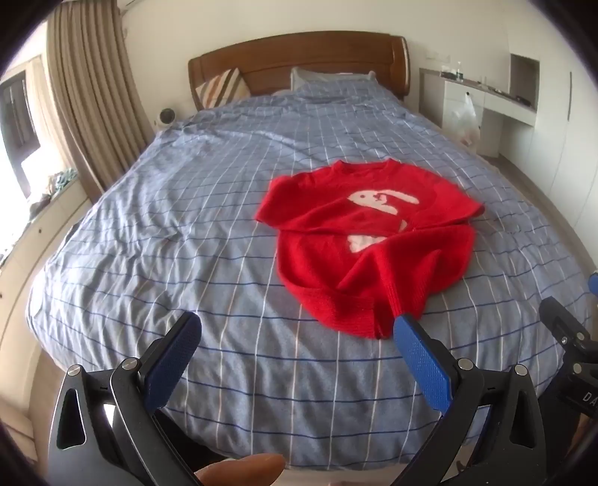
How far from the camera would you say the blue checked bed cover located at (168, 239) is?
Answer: 16.6 in
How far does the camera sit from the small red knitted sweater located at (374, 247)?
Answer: 11.3 in
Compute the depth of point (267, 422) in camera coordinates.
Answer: 8.4 in
